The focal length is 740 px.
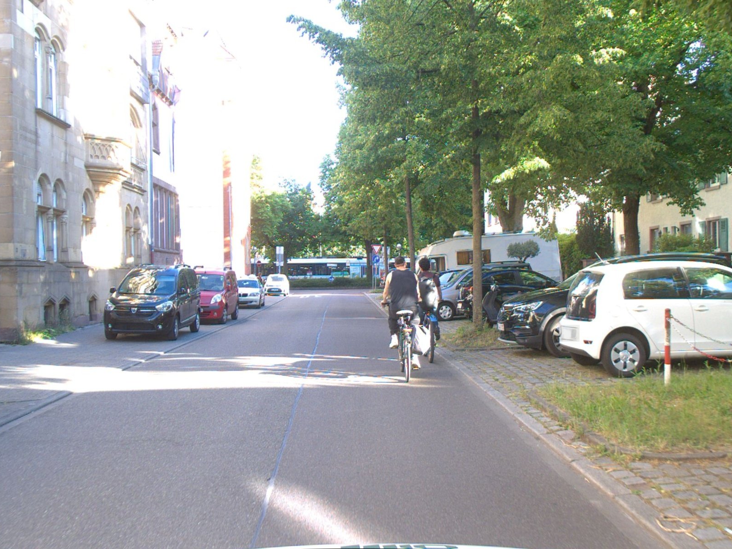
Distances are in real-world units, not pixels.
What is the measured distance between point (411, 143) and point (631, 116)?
30.2ft

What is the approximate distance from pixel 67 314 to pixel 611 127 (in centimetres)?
1449

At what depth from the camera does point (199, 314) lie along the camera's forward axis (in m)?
21.0

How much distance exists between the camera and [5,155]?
16.8 m

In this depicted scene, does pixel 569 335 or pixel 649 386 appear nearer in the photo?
pixel 649 386

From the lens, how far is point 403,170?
87.0 ft

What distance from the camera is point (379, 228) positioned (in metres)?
42.0

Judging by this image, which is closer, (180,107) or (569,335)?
(569,335)

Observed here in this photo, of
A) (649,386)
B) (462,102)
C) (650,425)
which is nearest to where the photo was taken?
(650,425)

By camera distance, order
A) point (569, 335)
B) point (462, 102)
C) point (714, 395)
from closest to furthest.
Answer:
point (714, 395) < point (569, 335) < point (462, 102)

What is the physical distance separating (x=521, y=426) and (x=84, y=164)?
692 inches

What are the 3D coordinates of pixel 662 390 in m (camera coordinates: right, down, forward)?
(3.24, 1.20, 8.09)

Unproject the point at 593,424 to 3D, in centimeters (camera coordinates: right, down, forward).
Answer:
(217, 136, 705)

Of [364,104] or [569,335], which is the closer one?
[569,335]

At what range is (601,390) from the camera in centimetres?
859

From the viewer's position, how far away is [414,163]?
26.2 m

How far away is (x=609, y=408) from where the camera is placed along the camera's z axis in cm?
735

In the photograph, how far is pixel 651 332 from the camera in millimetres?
10015

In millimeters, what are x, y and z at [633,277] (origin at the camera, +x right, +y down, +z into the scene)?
(3693, 36, 10230)

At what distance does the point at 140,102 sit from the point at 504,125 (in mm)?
16982

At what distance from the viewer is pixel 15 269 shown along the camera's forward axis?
16.7m

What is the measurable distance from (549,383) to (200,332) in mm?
13379

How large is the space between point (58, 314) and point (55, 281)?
0.81m
